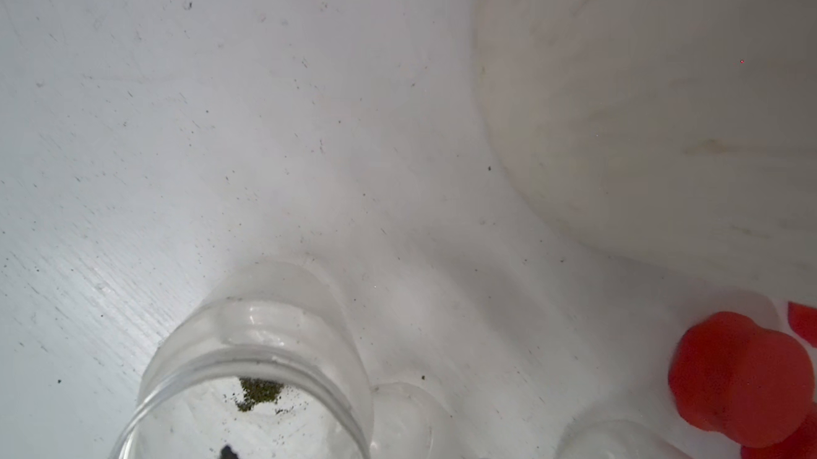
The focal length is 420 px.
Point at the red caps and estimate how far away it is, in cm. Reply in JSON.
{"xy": [741, 378], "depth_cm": 23.1}
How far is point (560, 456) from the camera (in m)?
0.253
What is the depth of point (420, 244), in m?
0.227
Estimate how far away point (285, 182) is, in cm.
21.3
